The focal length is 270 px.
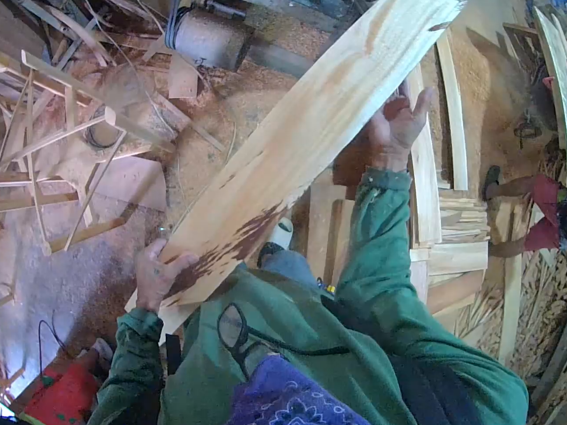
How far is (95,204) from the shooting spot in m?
1.200

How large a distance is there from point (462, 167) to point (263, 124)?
1.411 m

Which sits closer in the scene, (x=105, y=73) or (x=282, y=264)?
(x=282, y=264)

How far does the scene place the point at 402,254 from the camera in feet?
1.218

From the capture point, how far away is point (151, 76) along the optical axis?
1.133 m

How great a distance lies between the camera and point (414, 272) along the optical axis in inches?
41.43

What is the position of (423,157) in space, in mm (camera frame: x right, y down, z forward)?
(580, -218, 999)

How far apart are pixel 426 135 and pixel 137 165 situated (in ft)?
4.353

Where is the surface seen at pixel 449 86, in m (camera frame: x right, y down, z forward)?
(1.044, -0.765, 1.318)

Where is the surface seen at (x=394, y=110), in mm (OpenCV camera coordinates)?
(186, -167, 399)

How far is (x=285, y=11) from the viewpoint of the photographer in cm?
58.6

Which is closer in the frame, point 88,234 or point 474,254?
point 88,234

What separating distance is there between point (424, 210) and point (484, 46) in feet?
5.053

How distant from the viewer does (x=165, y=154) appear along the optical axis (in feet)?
4.063

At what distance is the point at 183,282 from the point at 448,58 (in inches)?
74.22

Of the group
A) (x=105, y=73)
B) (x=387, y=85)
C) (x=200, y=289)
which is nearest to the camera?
(x=387, y=85)

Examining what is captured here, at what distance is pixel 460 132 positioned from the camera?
1.325 meters

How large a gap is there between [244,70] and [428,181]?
1.021 metres

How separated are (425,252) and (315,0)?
40.27 inches

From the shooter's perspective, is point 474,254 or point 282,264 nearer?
point 282,264

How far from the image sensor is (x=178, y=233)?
0.472 metres

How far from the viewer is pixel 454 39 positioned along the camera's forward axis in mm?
1285

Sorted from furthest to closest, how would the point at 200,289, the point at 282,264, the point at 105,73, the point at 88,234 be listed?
the point at 105,73
the point at 88,234
the point at 282,264
the point at 200,289
